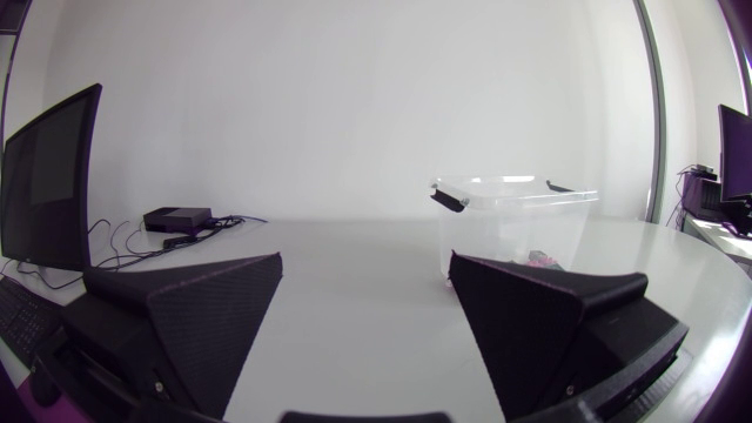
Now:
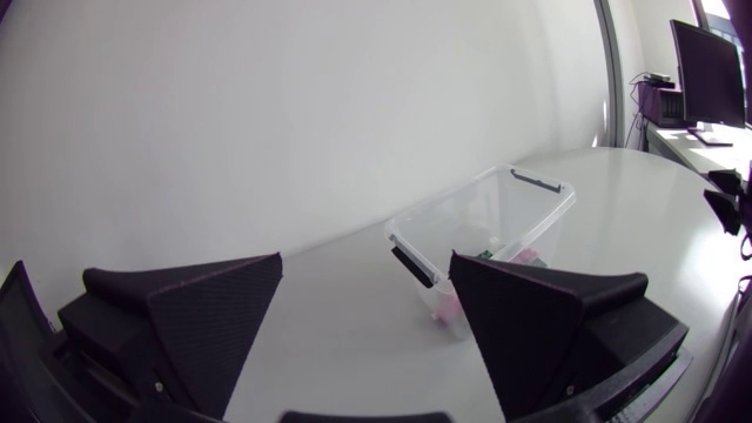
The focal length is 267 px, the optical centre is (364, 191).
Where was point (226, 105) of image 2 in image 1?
[327, 74]
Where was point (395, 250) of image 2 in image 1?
[436, 195]
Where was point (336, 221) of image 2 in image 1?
[382, 206]
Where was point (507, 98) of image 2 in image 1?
[560, 151]
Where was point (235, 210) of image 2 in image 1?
[299, 162]
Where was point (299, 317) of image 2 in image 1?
[318, 258]
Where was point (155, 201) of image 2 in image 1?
[232, 128]
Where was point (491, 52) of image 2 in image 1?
[554, 106]
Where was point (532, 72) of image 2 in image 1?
[588, 136]
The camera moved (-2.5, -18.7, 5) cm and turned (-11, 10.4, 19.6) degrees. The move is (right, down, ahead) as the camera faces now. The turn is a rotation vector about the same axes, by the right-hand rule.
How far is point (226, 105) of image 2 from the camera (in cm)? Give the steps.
Same point in image 1: (327, 74)
Lens distortion: too large to triangulate
Depth: about 57.0 cm
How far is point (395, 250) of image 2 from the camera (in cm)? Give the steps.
Same point in image 1: (436, 195)
Lens distortion: small
Without the rotation = (436, 195) rotated by (11, -10.4, -19.6) degrees = (376, 129)
Parallax in y = 129 - 250 = -121 px
Pixels from centre = 129 - 191 = -62 px
Depth = (focal length * move down - pixels from centre * move ahead) / parallax = (267 * (-18.7) - (-62) * 5) / (-121) = (-4992.9 - (-310)) / (-121) = -4682.9 / (-121) = 38.7 cm
